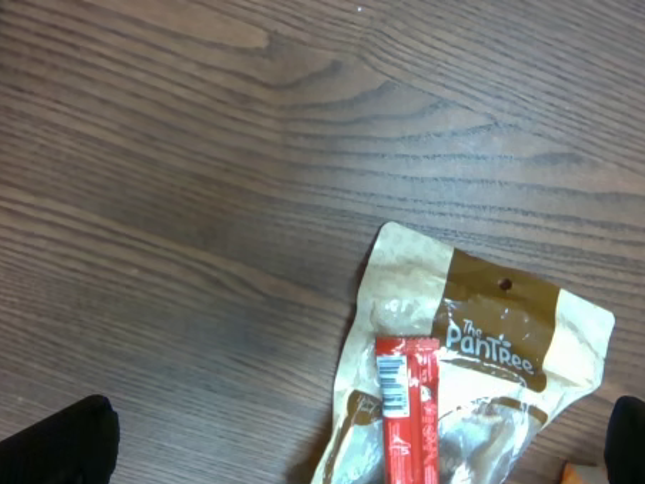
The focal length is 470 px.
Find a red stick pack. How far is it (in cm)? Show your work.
Location: (405, 354)
Endpoints: (384, 425), (437, 425)
Apparent size = 437 − 384 = 53 px
True size ≈ 2.8 cm
Distance from the camera = focal length × true size / apparent size = 470 × 2.8 / 53 = 24.8 cm
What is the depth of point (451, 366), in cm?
24.6
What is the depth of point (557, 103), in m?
0.26
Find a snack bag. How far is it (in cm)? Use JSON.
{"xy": [520, 333], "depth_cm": 25.7}
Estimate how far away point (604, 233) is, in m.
0.27
